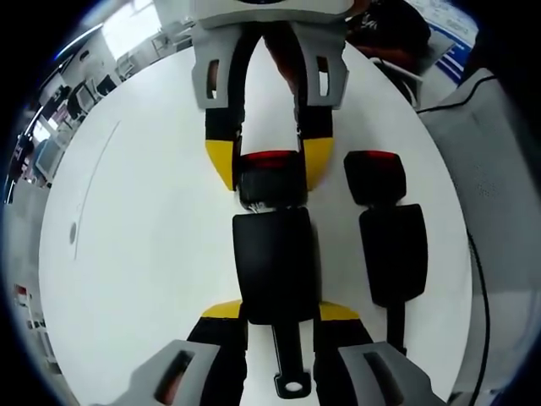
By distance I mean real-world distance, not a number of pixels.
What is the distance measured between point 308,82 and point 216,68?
0.192 ft

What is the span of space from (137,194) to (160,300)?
0.408 ft

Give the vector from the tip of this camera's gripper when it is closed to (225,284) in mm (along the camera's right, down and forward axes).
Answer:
(-46, -3, 17)

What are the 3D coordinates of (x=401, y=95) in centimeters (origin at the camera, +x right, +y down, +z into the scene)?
(21.8, -21.4, 20.8)

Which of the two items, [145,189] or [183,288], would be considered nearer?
[183,288]

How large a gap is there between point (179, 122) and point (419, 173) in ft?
1.03

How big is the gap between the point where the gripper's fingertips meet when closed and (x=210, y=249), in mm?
73

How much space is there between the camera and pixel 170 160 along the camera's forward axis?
6.85 inches

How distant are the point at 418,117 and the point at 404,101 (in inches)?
1.48

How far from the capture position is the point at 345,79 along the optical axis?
0.08 meters

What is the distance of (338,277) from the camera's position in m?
0.13

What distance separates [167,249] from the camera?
14.3 centimetres

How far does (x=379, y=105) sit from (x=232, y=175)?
231 mm

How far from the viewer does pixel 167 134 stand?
0.620 ft

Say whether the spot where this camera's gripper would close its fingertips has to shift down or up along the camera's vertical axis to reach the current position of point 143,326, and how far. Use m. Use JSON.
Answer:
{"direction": "down", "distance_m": 0.055}

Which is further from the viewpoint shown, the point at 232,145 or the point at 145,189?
the point at 145,189

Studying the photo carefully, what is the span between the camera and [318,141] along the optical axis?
0.11 m

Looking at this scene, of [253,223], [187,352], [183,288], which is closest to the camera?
[187,352]

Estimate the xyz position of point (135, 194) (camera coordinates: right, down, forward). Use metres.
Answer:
(-0.170, -0.024, 0.163)

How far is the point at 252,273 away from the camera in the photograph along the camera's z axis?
0.11 metres

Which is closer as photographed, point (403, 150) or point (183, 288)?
point (183, 288)

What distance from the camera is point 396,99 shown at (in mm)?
202

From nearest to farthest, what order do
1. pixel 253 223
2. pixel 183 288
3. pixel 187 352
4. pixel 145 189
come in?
pixel 187 352 < pixel 253 223 < pixel 183 288 < pixel 145 189

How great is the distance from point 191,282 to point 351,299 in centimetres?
13.4

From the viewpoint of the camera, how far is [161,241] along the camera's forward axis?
0.477 feet

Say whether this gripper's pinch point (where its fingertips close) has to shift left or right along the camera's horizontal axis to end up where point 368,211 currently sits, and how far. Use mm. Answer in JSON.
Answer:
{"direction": "right", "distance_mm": 65}

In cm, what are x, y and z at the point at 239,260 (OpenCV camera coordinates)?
(-2.4, 2.9, 10.9)
